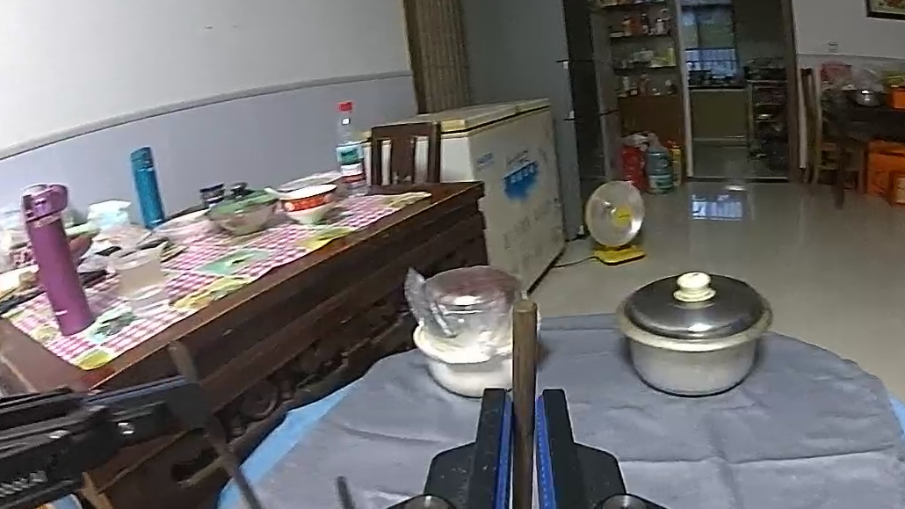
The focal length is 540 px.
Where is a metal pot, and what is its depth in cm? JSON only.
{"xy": [694, 330], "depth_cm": 64.7}
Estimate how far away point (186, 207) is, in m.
1.503
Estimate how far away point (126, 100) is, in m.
1.250
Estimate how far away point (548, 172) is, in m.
2.797
